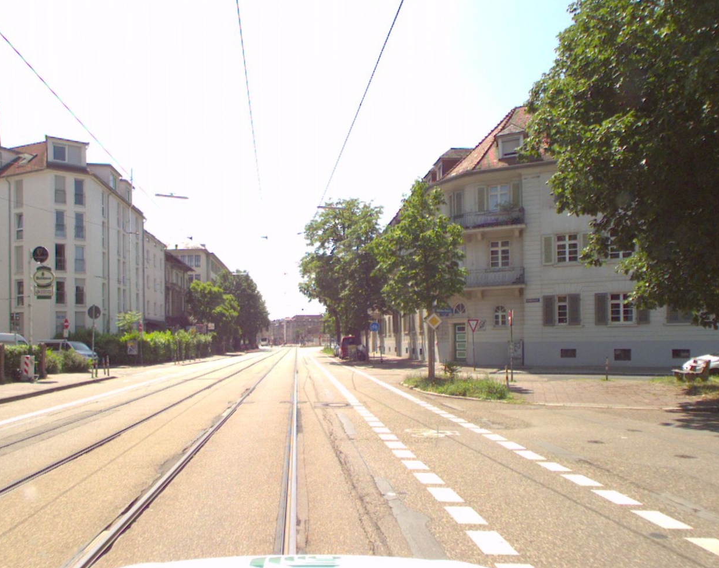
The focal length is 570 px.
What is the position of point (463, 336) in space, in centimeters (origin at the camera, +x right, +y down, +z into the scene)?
(606, 328, 3534)

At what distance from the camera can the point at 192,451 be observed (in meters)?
7.99

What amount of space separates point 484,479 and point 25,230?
46152mm

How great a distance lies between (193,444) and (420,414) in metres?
5.56

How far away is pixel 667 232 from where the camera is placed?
46.1 feet

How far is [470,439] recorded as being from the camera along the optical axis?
901 centimetres

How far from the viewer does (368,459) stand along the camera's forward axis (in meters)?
7.30

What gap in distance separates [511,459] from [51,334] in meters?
43.2

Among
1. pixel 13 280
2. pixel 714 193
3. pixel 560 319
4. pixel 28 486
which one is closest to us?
pixel 28 486

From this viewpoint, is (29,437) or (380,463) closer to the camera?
(380,463)

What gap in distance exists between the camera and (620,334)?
103 feet

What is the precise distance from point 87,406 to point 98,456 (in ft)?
23.5

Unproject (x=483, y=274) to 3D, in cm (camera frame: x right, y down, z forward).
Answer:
(695, -39, 3433)

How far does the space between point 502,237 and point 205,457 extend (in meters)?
29.1

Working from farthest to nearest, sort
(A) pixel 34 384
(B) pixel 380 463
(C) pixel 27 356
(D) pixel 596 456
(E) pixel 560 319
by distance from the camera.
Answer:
1. (E) pixel 560 319
2. (C) pixel 27 356
3. (A) pixel 34 384
4. (D) pixel 596 456
5. (B) pixel 380 463

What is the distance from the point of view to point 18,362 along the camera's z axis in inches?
824

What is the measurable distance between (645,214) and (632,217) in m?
0.99

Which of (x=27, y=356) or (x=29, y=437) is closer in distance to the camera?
(x=29, y=437)

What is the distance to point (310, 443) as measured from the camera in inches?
336

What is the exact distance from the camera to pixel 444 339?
36.2 m

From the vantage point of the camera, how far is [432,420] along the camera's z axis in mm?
11226

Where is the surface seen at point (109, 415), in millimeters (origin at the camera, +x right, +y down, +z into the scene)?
(-5590, 2877, 11747)

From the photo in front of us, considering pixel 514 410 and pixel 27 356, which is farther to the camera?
pixel 27 356
